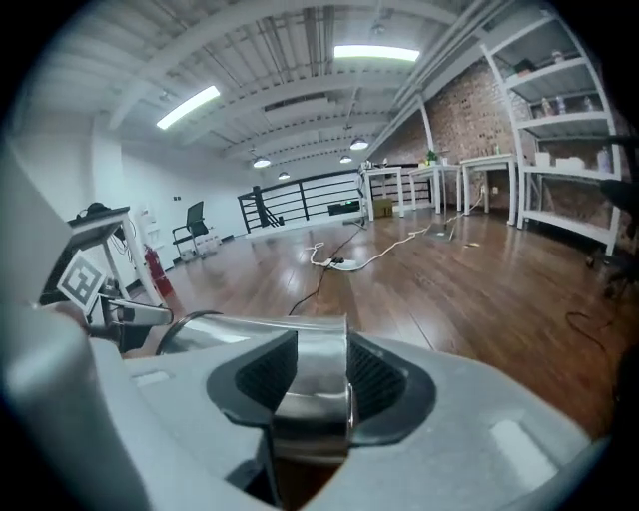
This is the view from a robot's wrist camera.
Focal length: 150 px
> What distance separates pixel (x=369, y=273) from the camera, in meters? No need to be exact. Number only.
0.74
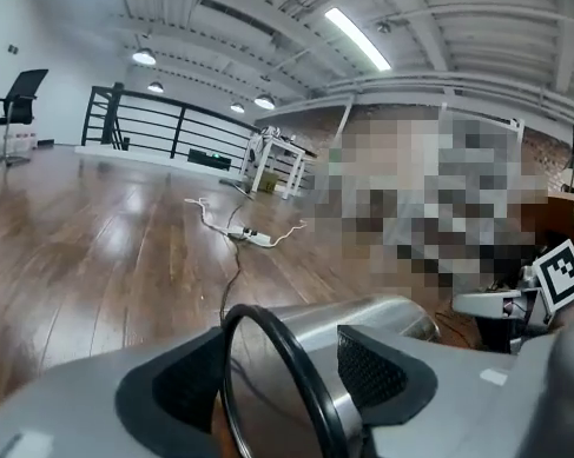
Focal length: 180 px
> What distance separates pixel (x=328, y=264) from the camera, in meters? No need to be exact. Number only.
0.90
